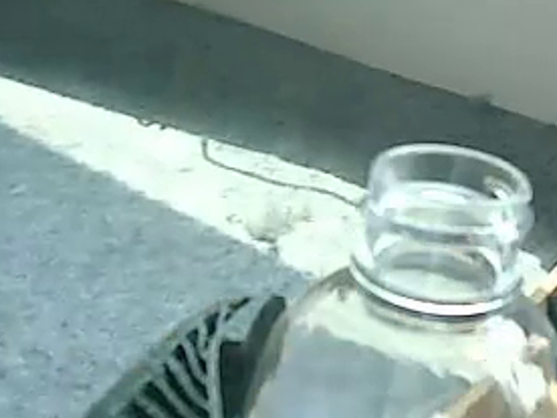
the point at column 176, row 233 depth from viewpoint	18.5 inches.
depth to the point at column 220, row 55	24.0 inches.
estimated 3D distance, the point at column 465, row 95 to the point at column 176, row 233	8.0 inches.
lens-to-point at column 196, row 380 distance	4.2 inches.
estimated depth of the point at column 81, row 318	16.8 inches.
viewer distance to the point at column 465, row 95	21.9 inches.
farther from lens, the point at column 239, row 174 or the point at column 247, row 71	The point at column 247, row 71.
